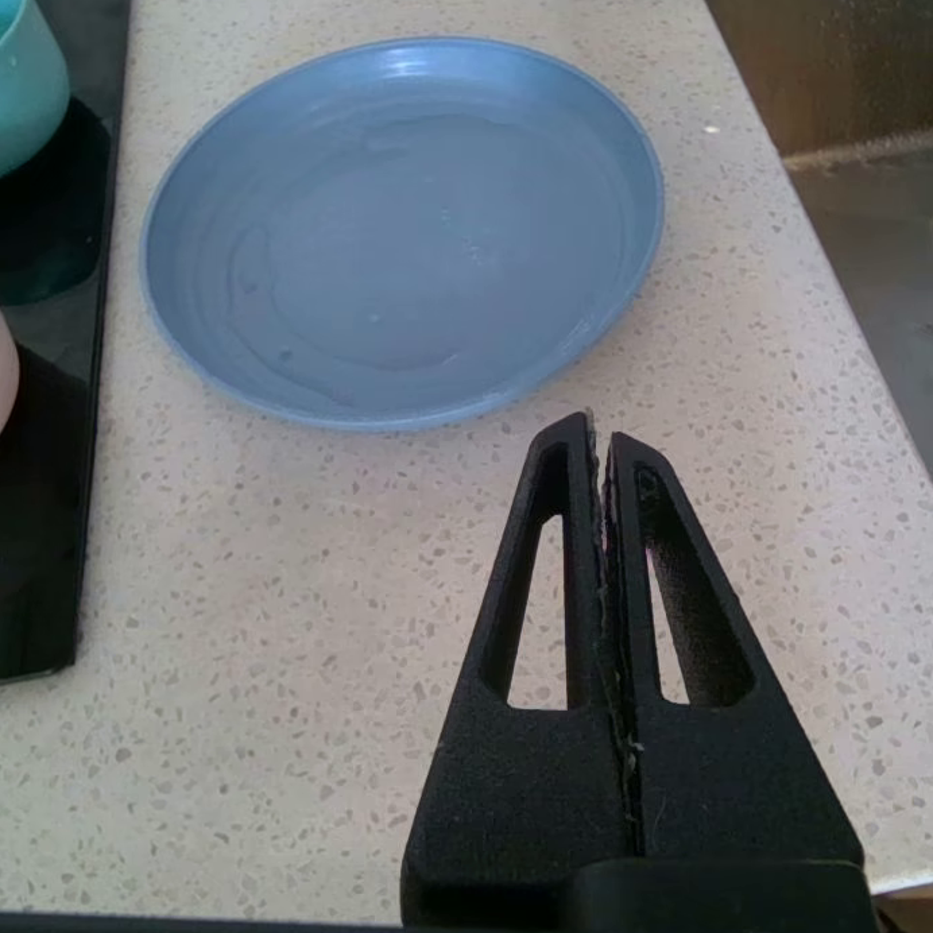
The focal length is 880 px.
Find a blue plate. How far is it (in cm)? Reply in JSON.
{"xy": [411, 205], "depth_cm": 36.4}
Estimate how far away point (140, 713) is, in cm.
27.1
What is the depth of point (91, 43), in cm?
43.6
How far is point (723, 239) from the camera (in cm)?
35.1
